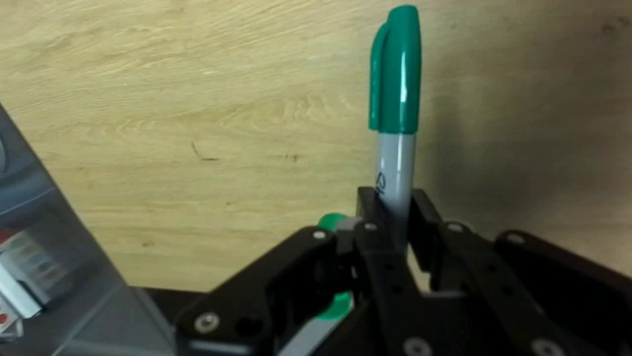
The scene depth at pixel <577, 199> is 14.2 inches.
Pixel <179, 106> appears at a camera distance of 16.9 inches.
Pixel <367, 101> has a depth from the camera of 14.0 inches.
In camera coordinates, pixel <514, 122> has a depth of 13.3 inches.
The distance separating pixel <179, 106> and pixel <577, 199> is roughly 17.4 inches.
Relative to the camera, pixel <381, 218> sits at a depth of 5.5 inches.
